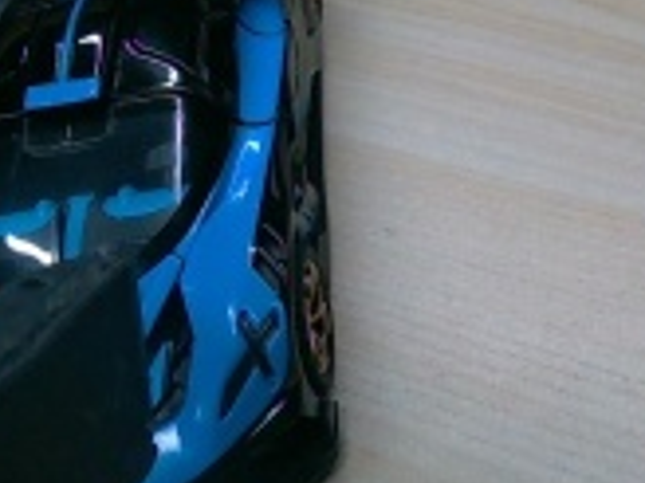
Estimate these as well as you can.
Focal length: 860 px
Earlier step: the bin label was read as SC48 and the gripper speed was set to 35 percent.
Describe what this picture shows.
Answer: A glossy blue and black toy car sits on a pale wood-grain surface, with a dark shape covering the lower left corner.
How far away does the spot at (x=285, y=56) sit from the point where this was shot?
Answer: 14.6 centimetres
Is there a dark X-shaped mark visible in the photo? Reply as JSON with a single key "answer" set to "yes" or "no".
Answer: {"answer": "yes"}
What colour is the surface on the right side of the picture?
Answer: It is a pale greyish beige.
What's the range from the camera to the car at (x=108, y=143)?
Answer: 13.3 centimetres
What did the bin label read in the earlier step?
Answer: The bin label read SC48.
